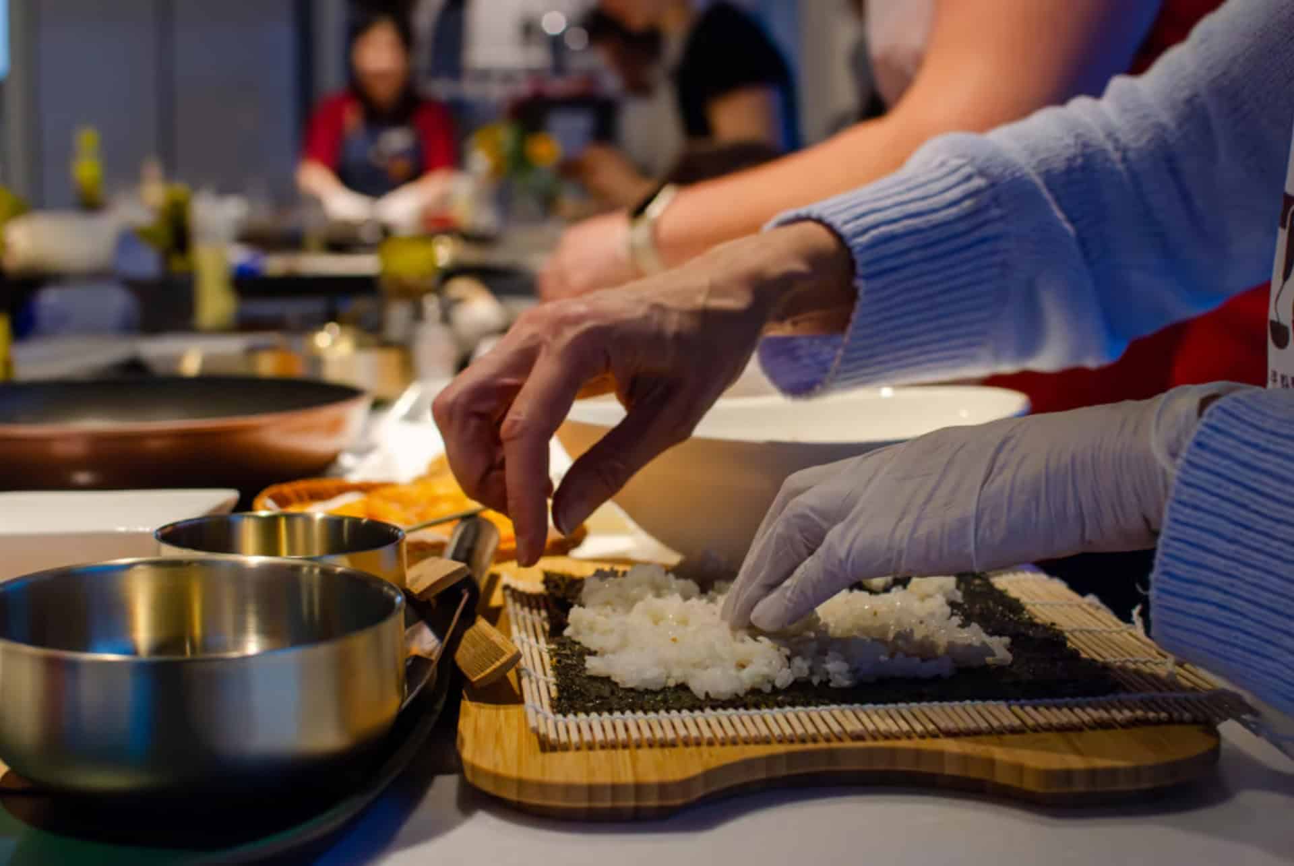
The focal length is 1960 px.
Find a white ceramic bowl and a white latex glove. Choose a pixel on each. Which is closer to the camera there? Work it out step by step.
White ceramic bowl: pixel (767, 452), depth ~ 85.4 cm
White latex glove: pixel (968, 501), depth ~ 71.3 cm
Comparison: 71.3 < 85.4
Closer to the camera: white latex glove
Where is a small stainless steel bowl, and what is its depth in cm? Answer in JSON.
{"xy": [291, 540], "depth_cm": 74.2}
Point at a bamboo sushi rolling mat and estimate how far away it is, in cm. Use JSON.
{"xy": [841, 733], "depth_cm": 67.7}
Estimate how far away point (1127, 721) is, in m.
0.694
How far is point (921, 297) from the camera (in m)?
0.926
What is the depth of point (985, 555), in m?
0.716
